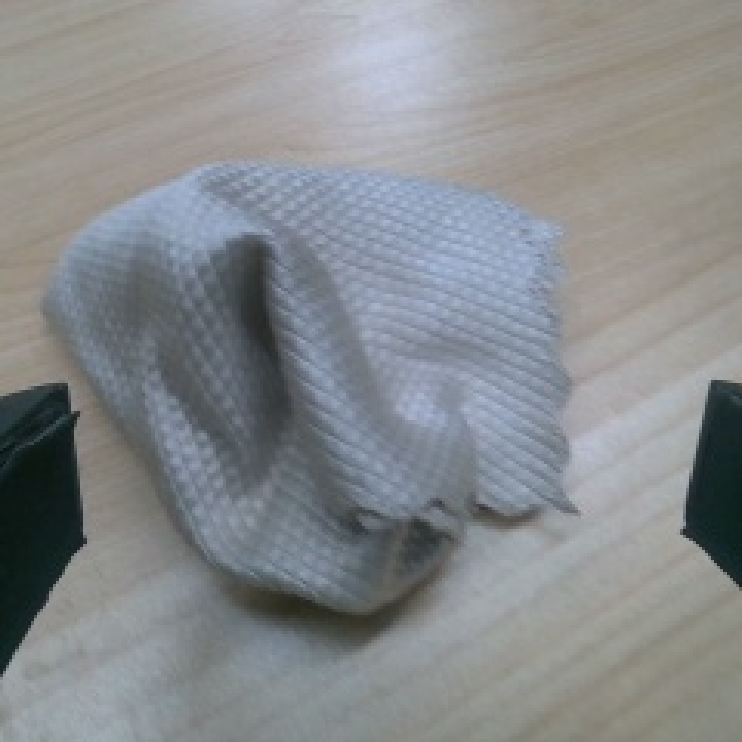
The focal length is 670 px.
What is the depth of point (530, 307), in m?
0.155
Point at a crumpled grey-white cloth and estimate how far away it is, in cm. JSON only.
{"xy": [335, 384], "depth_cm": 11.9}
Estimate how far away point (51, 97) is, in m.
0.229
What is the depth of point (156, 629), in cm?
13.8
